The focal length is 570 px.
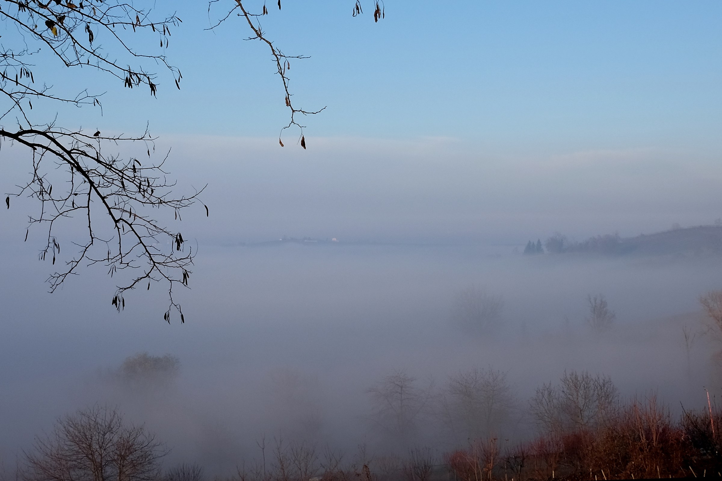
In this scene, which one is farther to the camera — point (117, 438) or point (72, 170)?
point (117, 438)

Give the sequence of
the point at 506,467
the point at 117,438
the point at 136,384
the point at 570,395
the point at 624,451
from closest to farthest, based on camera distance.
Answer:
1. the point at 624,451
2. the point at 506,467
3. the point at 117,438
4. the point at 570,395
5. the point at 136,384

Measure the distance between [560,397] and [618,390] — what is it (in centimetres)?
2268

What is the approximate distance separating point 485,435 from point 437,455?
5.14 metres

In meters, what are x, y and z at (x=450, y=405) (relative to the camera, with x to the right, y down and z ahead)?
(9.82, 18.16, 63.12)

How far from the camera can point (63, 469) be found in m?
27.8

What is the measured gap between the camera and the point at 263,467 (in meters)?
47.7

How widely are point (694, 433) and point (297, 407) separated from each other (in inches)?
2753

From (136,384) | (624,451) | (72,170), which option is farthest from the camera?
(136,384)

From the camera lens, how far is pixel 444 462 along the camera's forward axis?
167ft

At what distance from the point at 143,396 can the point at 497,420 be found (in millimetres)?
45003

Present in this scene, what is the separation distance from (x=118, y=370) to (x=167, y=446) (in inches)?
687

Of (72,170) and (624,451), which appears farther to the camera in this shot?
(624,451)

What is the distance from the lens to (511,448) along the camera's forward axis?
4547 centimetres

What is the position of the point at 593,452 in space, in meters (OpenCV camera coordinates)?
(5.86, 5.34, 14.46)

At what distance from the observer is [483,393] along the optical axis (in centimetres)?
6097

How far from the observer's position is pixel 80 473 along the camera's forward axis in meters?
35.9

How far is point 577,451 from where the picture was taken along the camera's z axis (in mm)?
24531

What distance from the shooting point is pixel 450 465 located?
1658 inches

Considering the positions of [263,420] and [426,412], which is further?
[263,420]

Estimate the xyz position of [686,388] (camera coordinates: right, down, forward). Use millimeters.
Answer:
(40946, 18629, 72125)

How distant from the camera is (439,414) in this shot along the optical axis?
62.7 meters

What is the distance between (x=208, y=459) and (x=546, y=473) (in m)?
53.4
